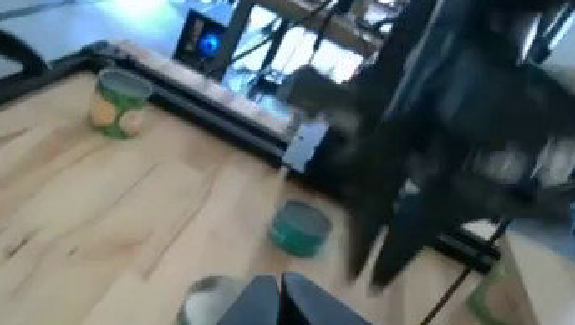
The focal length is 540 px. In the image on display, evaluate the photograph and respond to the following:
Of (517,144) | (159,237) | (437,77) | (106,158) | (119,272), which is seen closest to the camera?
(517,144)

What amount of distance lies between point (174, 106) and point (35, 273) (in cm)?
38.7

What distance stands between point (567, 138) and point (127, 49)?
71.1 cm

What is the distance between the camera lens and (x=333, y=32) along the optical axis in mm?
1958

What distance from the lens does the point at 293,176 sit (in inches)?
29.25

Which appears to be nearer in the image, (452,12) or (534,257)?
(452,12)

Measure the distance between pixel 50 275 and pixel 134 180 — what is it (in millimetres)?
179

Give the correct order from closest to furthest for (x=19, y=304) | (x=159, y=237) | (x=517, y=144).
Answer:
(x=517, y=144), (x=19, y=304), (x=159, y=237)

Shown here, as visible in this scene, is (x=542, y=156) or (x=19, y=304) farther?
(x=19, y=304)

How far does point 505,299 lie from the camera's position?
626 mm

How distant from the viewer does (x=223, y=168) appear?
67.4 centimetres

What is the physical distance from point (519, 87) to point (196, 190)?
407mm

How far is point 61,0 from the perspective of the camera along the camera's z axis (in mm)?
3574

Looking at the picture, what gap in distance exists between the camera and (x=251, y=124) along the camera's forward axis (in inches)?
30.89

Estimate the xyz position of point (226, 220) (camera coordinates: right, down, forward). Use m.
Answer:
(-0.067, 0.063, 0.581)

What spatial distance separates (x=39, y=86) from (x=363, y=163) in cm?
48.1

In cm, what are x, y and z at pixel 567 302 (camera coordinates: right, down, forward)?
(20.5, 10.4, 41.5)

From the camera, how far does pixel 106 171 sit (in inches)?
21.87

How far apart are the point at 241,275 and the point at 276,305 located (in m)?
0.435

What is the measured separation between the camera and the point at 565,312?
1.311 feet

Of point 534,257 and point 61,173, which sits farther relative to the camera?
point 61,173

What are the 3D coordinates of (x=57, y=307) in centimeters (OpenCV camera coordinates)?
(-17.1, 10.7, 37.8)

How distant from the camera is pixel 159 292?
1.449ft
